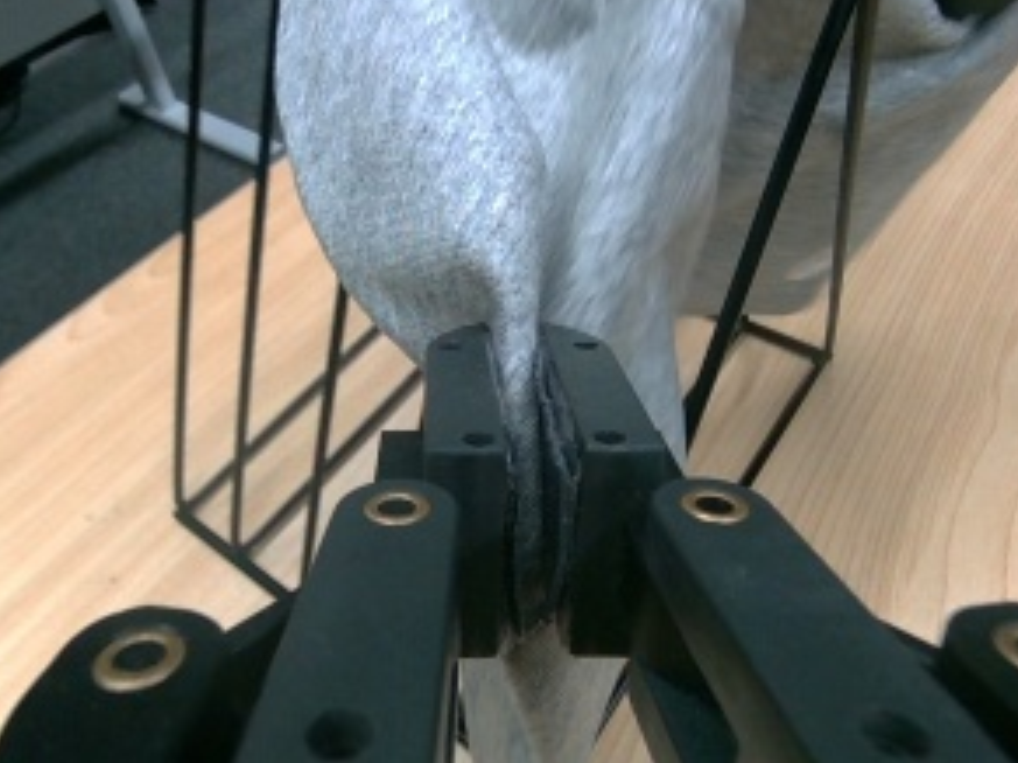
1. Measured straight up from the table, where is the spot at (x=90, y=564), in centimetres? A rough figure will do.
0 cm
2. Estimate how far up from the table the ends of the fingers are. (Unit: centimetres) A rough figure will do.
14 cm
